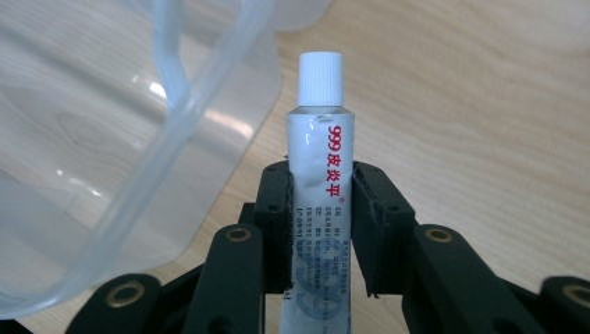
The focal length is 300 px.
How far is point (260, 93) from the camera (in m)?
0.226
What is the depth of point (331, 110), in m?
0.093
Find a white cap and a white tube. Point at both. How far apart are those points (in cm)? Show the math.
White cap: pixel (320, 64), depth ≈ 9.4 cm
White tube: pixel (320, 121), depth ≈ 9.1 cm
Offset across the image ≈ 1.8 cm
Depth offset = 9.4 − 9.1 = 0.3 cm
Distance = √(offset across the image² + depth offset²) = √(1.8² + 0.3²) = 1.8 cm
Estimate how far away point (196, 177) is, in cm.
21.6
